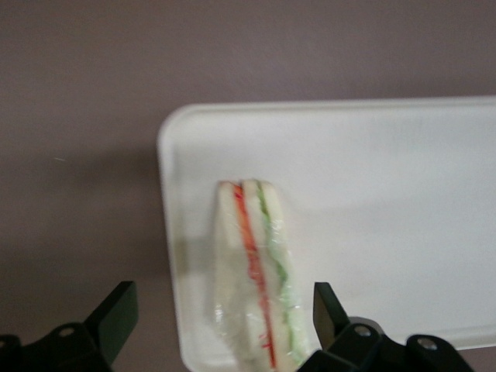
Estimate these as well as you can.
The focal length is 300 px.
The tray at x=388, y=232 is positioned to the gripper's right.
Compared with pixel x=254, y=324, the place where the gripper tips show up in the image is higher.
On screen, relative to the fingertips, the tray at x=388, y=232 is higher.
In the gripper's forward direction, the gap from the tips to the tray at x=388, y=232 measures 133 millimetres.
